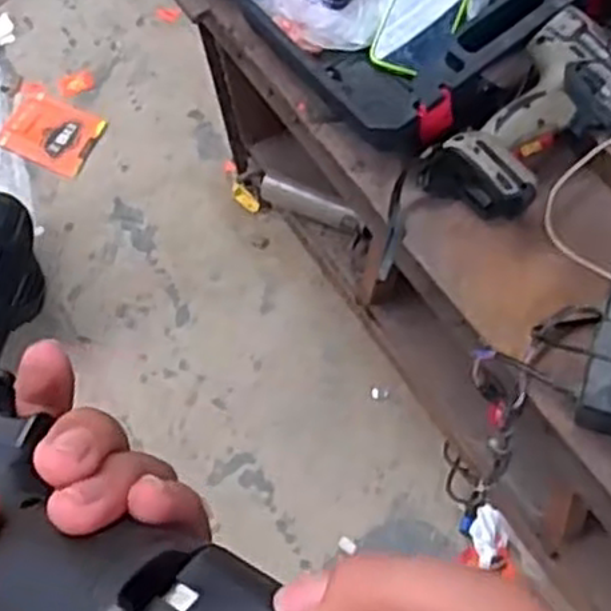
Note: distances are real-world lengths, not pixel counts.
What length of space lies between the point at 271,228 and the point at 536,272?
0.91 m

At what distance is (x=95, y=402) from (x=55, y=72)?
2.454 ft

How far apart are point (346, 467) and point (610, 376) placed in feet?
2.66

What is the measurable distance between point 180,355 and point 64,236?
1.137 ft

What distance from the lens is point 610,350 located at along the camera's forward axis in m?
0.73

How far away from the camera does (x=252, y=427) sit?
1.52 metres

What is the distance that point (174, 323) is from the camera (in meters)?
1.62

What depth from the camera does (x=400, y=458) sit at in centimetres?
148.5

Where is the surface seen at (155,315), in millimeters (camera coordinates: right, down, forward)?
(-276, 17, 1633)

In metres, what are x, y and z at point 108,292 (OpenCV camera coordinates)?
(-0.371, -0.025, 1.667)

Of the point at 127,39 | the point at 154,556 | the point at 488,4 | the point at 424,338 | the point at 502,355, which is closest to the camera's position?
the point at 154,556

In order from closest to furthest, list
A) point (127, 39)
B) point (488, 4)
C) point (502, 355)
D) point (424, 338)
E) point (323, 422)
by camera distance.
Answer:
point (502, 355)
point (488, 4)
point (424, 338)
point (323, 422)
point (127, 39)

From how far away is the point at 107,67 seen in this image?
188.3 cm

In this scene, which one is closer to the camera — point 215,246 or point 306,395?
point 306,395

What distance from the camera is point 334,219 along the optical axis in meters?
1.36

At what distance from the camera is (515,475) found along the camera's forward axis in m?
1.22

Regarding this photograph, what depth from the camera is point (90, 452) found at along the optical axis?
24.4 centimetres

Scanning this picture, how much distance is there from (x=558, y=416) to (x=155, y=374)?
96.3 centimetres

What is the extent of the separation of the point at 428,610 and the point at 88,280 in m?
1.56

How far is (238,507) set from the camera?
1.48 metres

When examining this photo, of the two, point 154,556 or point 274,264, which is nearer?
point 154,556

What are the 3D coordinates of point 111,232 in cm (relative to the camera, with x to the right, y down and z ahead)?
(-37.8, -14.2, 171.4)

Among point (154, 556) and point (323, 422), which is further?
point (323, 422)
